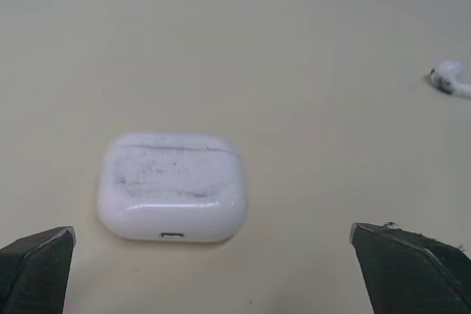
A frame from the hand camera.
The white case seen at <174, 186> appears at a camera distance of 13.4 centimetres.
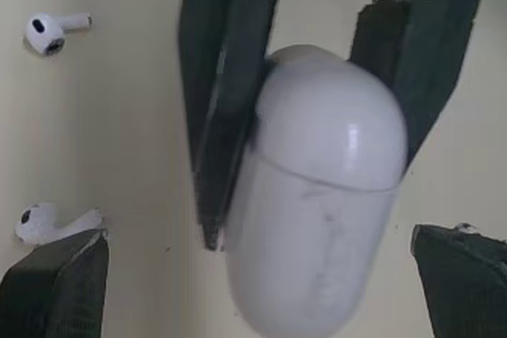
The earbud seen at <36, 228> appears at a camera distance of 21.2 centimetres.
